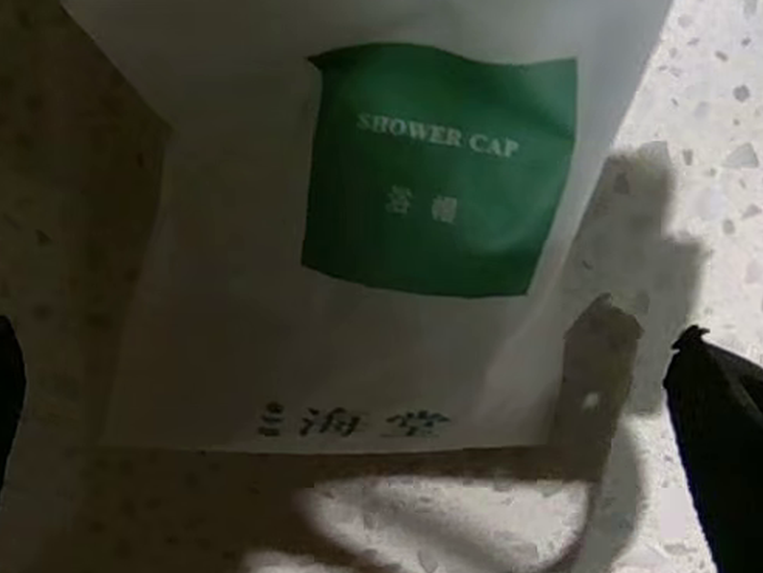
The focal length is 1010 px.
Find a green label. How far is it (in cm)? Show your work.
Location: (446, 127)
Edges: (311, 163), (565, 178)
Size in the image = sqrt((565 - 311)^2 + (178 - 163)^2) = 254 px
True size: about 2.8 cm
Depth = focal length * true size / size in the image = 1010 * 2.8 / 254 = 11.1 cm
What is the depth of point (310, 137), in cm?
11.2
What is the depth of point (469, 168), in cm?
10.8
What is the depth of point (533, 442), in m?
0.146
